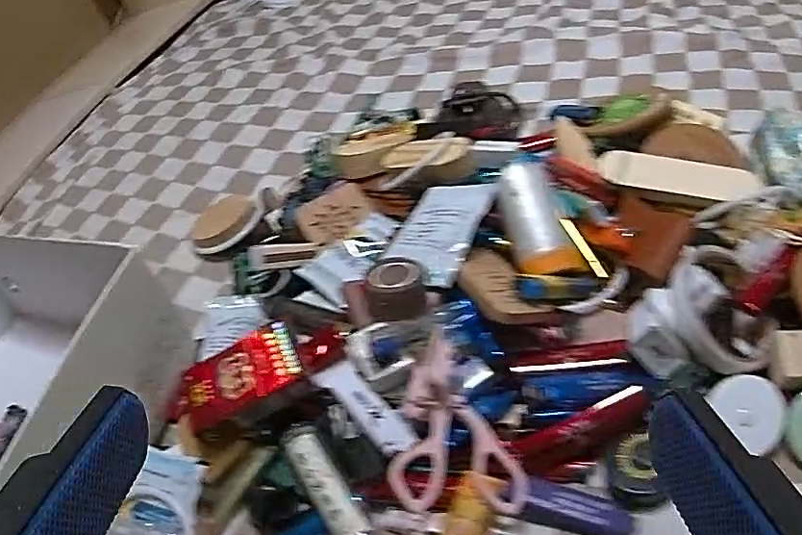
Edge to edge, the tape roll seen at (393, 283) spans 1.5 inches.
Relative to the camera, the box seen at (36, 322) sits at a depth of 20.1 inches.
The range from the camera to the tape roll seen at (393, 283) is 15.4 inches.
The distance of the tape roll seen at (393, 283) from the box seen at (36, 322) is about 15.2 inches.
